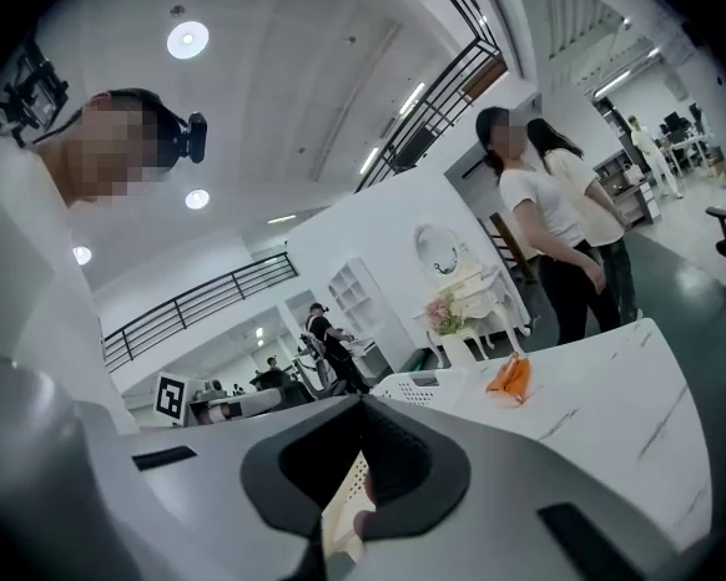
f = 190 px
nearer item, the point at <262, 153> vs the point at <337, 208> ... point at <337, 208>
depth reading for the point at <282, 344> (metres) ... 4.32
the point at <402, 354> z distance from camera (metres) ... 2.69
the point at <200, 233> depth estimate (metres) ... 3.79
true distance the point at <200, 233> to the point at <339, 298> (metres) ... 4.00
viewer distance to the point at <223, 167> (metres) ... 3.50
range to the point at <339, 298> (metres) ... 3.46
